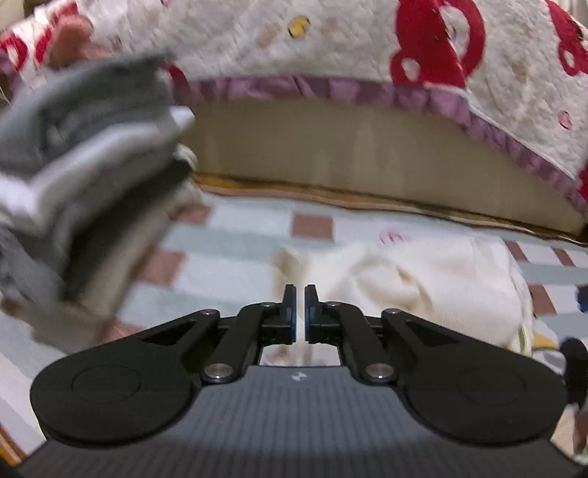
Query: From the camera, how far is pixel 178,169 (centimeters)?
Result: Looks like 43.6 centimeters.
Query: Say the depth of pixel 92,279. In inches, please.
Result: 10.2 inches or so.
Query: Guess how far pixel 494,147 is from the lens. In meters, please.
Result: About 0.414 meters.
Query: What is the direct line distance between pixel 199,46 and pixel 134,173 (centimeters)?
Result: 29.8 centimeters or so.
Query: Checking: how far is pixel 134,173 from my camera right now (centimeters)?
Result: 30.3 centimeters, roughly.
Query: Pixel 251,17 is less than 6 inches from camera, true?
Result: No.
